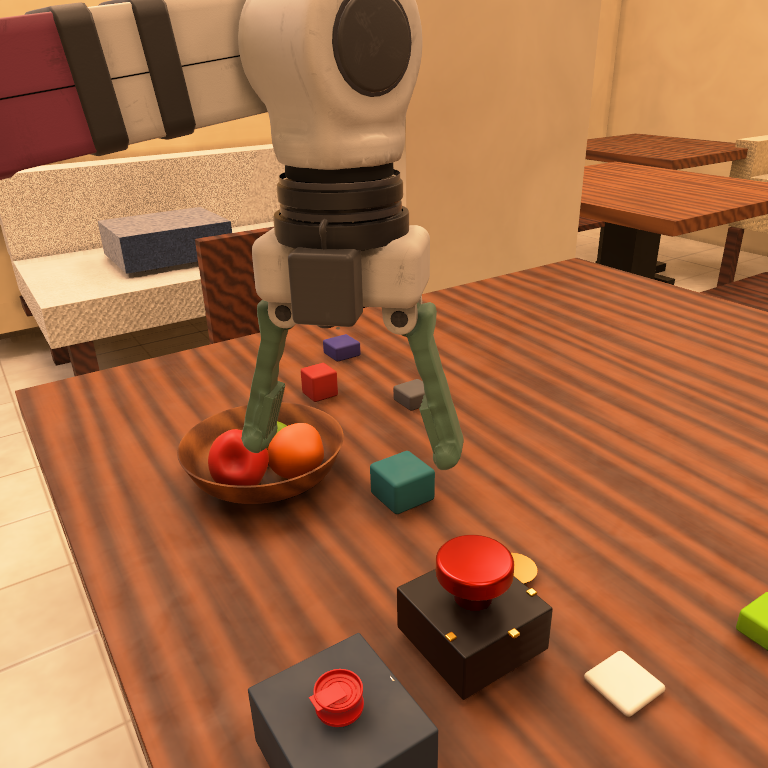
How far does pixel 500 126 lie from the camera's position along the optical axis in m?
1.814

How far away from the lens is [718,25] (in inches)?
170.49

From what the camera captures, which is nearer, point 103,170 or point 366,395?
point 366,395

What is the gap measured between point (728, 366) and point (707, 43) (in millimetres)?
4191

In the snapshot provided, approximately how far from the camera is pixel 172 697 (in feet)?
1.939

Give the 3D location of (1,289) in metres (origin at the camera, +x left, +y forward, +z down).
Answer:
(1.710, 3.044, -0.423)

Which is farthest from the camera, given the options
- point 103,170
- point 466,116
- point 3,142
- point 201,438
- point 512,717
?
point 103,170

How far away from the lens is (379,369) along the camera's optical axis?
3.909ft

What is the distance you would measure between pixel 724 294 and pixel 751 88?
264.0 cm

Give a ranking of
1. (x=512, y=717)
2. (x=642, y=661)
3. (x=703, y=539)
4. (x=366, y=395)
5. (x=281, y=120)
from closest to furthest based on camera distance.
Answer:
(x=281, y=120)
(x=512, y=717)
(x=642, y=661)
(x=703, y=539)
(x=366, y=395)

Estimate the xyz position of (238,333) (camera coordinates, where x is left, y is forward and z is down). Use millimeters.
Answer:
(418, 1954, -145)

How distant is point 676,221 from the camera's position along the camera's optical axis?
2143mm

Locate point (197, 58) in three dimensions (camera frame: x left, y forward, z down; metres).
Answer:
(0.087, 0.317, -0.151)

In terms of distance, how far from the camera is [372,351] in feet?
4.146

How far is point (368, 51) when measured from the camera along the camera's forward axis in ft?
0.963

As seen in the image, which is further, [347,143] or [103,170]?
[103,170]

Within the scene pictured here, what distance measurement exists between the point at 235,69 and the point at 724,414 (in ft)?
3.031

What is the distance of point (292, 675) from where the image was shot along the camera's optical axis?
1.727ft

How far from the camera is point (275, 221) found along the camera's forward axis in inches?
13.38

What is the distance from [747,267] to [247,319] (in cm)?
354.7

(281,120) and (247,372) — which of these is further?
(247,372)

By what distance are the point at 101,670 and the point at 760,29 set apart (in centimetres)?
480.3

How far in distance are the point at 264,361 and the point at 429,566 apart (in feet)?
1.383
